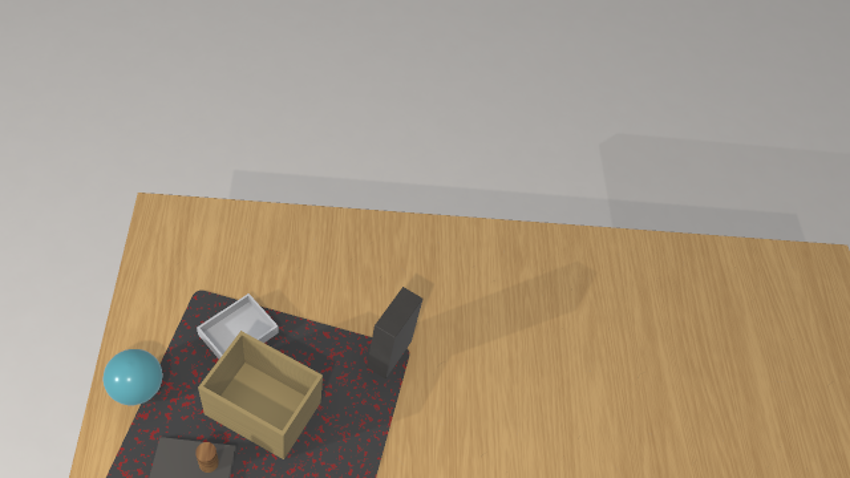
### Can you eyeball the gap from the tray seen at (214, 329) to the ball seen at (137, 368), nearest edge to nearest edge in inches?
3 inches

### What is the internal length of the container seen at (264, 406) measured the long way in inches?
4 inches

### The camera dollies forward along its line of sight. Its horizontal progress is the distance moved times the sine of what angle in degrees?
35°

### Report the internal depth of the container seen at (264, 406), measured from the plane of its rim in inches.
3 inches

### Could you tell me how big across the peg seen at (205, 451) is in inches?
1 inch

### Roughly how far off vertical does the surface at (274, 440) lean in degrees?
0°

